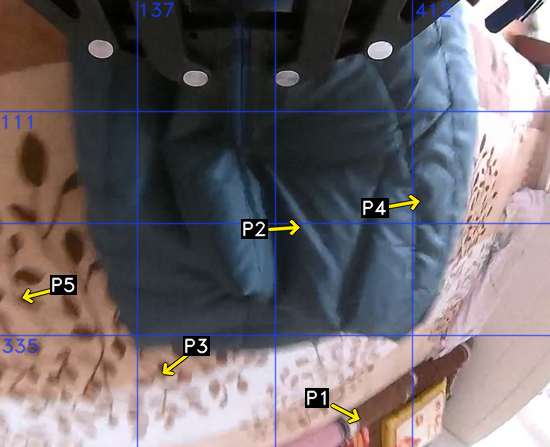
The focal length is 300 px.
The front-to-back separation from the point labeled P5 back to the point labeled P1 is 0.61 metres.
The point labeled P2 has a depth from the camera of 0.13 metres.
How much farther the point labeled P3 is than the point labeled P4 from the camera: 0.15 metres.
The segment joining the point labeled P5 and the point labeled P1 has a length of 0.94 metres.
